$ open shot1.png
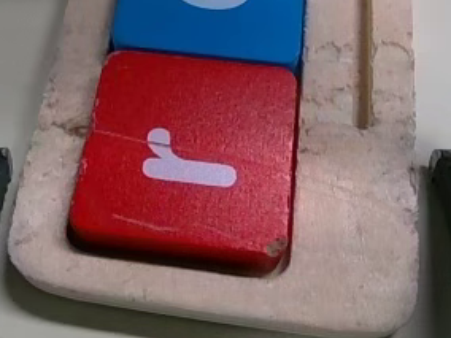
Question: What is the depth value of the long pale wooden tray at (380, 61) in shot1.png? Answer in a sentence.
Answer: It's about 4.5 in away.

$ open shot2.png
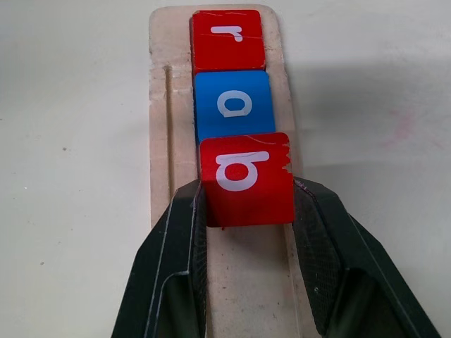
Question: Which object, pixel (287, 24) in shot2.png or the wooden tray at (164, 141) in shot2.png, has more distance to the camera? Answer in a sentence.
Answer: The farther one is pixel (287, 24) in shot2.png.

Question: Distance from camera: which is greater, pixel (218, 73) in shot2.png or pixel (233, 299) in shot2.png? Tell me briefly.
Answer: Looks like pixel (218, 73) in shot2.png.

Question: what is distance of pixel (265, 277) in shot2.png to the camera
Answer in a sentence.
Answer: Pixel (265, 277) in shot2.png sits about 4.0 in away.

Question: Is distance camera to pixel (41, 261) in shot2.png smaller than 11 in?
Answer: yes

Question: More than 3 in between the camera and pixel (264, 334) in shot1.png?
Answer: yes

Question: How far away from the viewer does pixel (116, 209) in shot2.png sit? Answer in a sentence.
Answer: The depth is 4.5 in.

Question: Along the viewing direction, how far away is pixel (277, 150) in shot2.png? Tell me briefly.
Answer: Depth: 3.7 in.

